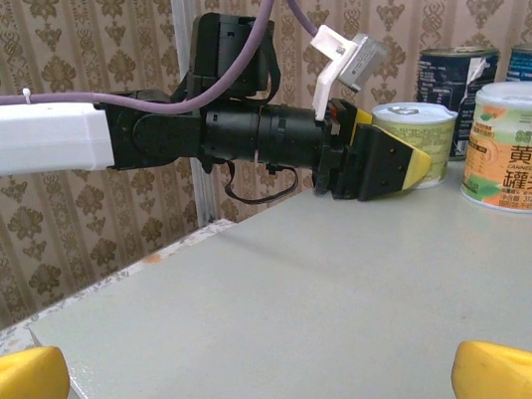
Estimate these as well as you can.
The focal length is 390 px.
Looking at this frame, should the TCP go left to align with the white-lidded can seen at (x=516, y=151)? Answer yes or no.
No
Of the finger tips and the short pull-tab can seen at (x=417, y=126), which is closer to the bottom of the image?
The finger tips
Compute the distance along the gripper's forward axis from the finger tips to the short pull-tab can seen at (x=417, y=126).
26.7 cm
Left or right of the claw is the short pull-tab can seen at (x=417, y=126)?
Right
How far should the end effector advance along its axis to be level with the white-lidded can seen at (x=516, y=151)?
20.6 cm
